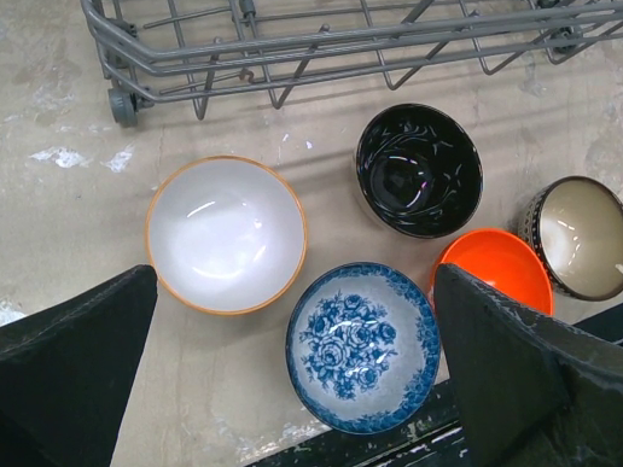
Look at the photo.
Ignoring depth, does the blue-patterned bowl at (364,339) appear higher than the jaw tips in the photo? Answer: No.
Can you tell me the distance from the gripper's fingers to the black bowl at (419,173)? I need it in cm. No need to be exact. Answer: About 30 cm straight-line.
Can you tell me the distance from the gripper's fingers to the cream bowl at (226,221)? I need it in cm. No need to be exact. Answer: About 23 cm straight-line.
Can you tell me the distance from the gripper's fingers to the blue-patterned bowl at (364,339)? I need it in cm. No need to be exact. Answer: About 26 cm straight-line.
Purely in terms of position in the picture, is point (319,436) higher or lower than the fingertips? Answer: In the picture, point (319,436) appears lower than the fingertips.
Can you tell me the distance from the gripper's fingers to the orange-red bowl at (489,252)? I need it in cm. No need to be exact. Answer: About 30 cm straight-line.
